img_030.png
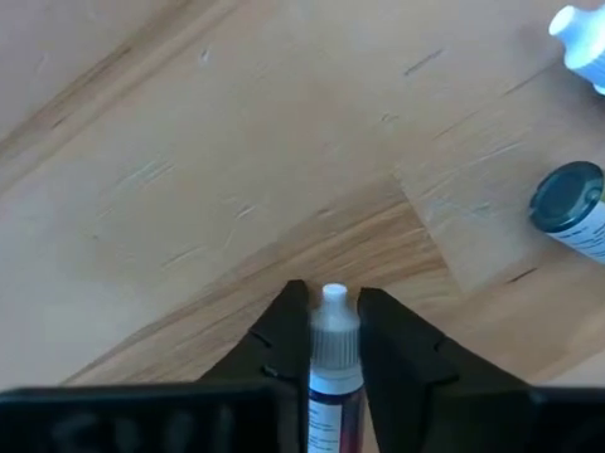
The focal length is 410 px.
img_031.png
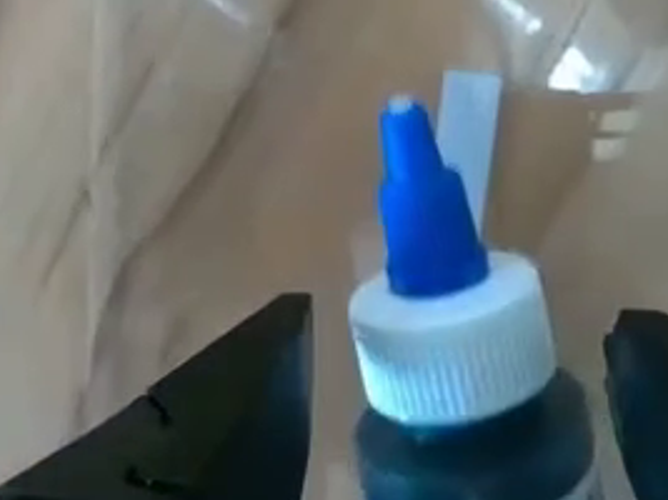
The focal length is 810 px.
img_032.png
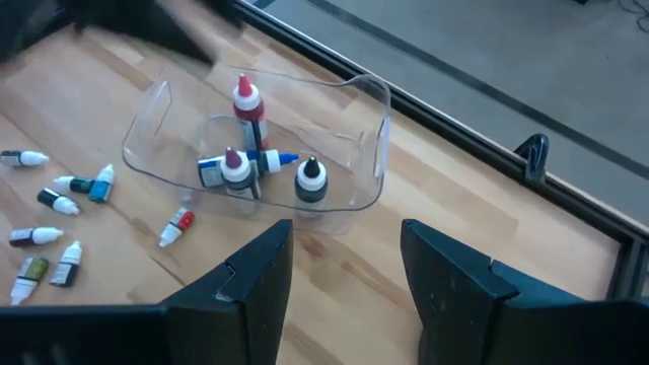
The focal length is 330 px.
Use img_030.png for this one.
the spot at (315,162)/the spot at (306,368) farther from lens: The spot at (315,162).
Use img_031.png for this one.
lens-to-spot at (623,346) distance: 97 mm.
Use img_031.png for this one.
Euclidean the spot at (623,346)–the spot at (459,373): 22 mm.
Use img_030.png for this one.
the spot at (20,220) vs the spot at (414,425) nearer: The spot at (414,425).
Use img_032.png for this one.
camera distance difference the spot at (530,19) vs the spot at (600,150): 417 mm.
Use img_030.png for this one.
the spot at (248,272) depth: 107 mm.
